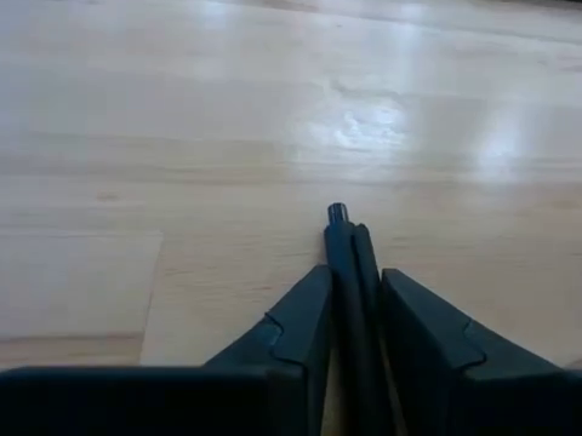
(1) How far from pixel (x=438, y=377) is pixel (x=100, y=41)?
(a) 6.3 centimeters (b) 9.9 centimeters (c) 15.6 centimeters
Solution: (c) 15.6 centimeters
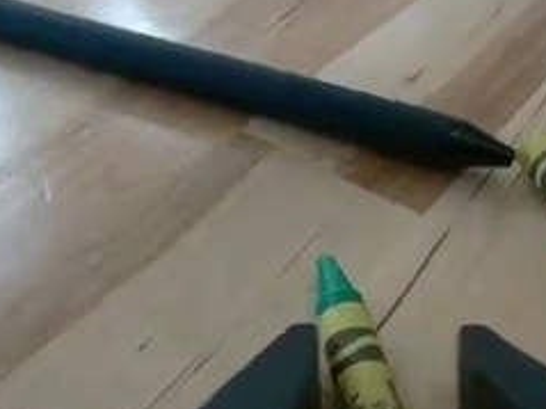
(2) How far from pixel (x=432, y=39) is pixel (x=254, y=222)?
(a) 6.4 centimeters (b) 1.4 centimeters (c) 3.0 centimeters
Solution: (a) 6.4 centimeters
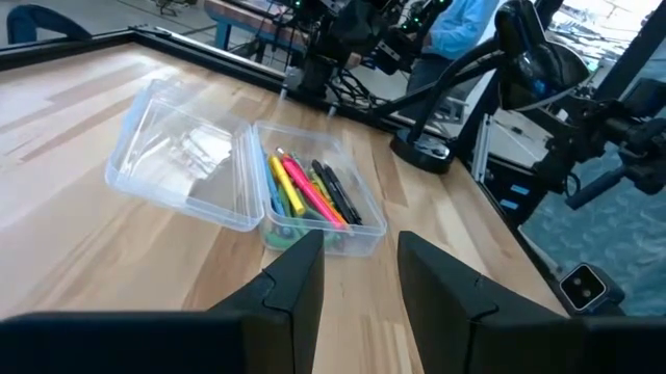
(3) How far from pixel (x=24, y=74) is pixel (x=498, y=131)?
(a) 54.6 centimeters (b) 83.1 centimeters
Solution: (b) 83.1 centimeters
